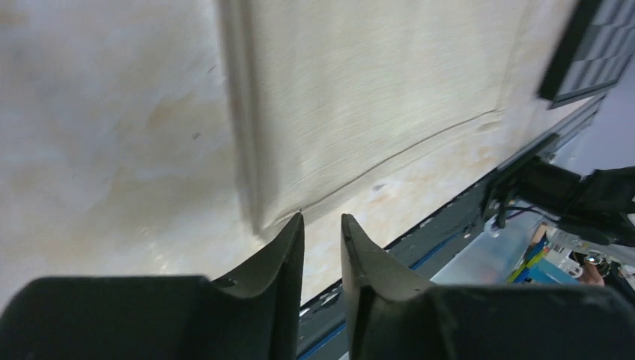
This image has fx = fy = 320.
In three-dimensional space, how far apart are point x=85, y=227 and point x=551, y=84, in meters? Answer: 0.43 meters.
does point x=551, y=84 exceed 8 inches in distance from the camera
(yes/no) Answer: Yes.
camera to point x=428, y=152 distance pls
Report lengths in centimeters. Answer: 27 centimeters.
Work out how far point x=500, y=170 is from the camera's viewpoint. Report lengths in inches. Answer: 16 inches.
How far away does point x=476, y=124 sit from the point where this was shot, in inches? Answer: 12 inches.
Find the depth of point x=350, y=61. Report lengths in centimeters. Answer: 17 centimeters.
